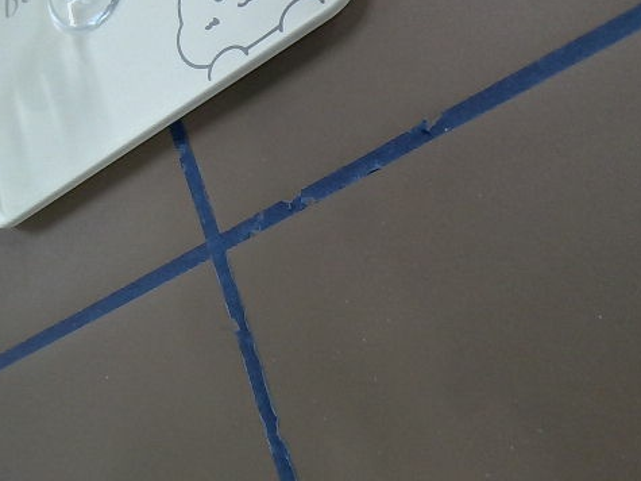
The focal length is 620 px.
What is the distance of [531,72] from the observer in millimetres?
273

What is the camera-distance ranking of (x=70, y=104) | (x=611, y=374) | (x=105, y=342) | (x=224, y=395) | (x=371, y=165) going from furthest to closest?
(x=70, y=104)
(x=105, y=342)
(x=224, y=395)
(x=371, y=165)
(x=611, y=374)

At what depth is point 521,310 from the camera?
0.265 meters

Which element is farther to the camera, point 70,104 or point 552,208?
point 70,104

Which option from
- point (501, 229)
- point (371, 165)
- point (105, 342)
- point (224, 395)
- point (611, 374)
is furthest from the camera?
point (105, 342)

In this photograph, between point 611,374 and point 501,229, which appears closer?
point 611,374

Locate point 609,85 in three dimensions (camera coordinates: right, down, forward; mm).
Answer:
(120, -64, 258)

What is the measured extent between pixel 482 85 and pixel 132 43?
21.9 cm

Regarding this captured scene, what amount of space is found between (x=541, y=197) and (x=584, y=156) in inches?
0.95

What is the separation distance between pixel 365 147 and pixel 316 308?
0.272 feet

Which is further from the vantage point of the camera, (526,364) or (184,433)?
(184,433)

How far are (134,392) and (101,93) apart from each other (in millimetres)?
184

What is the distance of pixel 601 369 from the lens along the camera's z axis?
249 mm

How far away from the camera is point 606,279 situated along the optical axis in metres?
0.251

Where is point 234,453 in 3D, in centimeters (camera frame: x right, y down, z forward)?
(-4.5, 11.0, 32.4)

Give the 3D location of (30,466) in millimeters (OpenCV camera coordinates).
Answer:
(-182, 142, 392)

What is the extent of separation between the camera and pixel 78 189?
1.294ft

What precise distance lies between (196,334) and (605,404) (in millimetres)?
205

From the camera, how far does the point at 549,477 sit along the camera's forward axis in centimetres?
25.4

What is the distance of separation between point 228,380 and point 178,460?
55 mm

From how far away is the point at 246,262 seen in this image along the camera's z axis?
1.089 ft

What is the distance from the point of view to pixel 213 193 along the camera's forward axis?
34.6cm

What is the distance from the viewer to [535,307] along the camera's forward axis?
0.864ft
